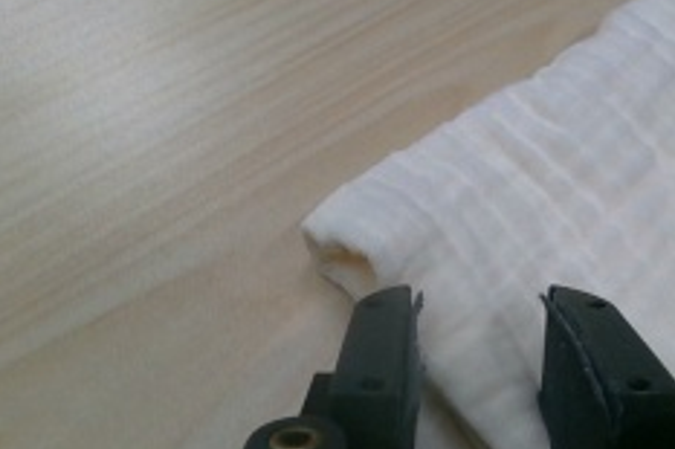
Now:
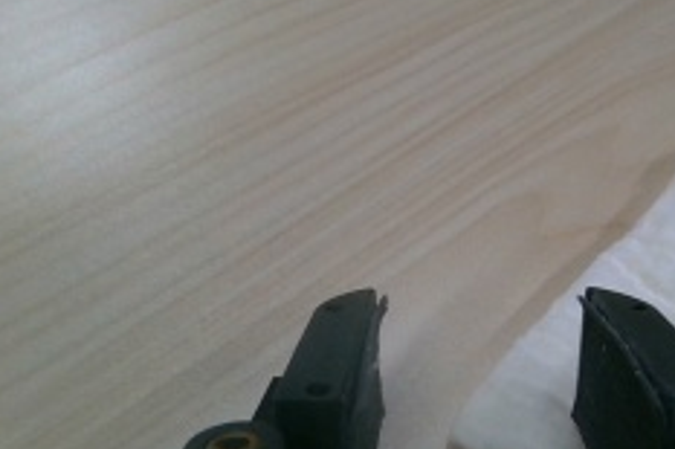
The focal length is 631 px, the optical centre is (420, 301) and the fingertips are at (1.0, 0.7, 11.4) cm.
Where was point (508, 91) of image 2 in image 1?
out of view
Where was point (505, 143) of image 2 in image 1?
[428, 41]
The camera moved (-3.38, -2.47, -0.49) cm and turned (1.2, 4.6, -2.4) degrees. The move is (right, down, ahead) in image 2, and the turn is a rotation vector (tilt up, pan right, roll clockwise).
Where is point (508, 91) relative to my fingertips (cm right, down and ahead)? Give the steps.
Match in image 1: out of view, so can't triangulate
Depth by eye ≈ 18.9 cm
Right of the camera = (x − centre x) × depth ÷ focal length = (508 − 420) × 18.9 ÷ 631 = 2.6 cm
Down from the camera = (y − centre y) × depth ÷ focal length = (91 − 301) × 18.9 ÷ 631 = -6.3 cm
From the fingertips = (right, down, depth) − fingertips = (2.6, -6.3, 18.9) − (1.0, 0.7, 11.4) = (1.6, -7.0, 7.5) cm
Between the fingers? no
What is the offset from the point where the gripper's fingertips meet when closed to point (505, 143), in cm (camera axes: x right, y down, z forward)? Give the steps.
Match in image 1: (428, 41)
Lens distortion: small
With the camera's turn undone = (428, 41) rotated by (-1.2, -4.6, 2.4) degrees = (388, 55)
Parallax in x = 388 − 505 = -117 px
Pixels from centre = 388 − 420 = -32 px
Depth = (focal length × move right − pixels from centre × move ahead) ÷ parallax = (631 × (-3.38) − (-32) × (-0.49)) ÷ (-117) = (-2132.78 − 15.68) ÷ (-117) = -2148.46 ÷ (-117) = 18.4 cm
Right of the camera = (x − centre x) × depth ÷ focal length = (505 − 420) × 18.4 ÷ 631 = 2.5 cm
Down from the camera = (y − centre y) × depth ÷ focal length = (143 − 301) × 18.4 ÷ 631 = -4.6 cm
From the fingertips = (right, down, depth) − fingertips = (2.5, -4.6, 18.4) − (1.0, 0.7, 11.4) = (1.5, -5.3, 7.0) cm
Between the fingers? no
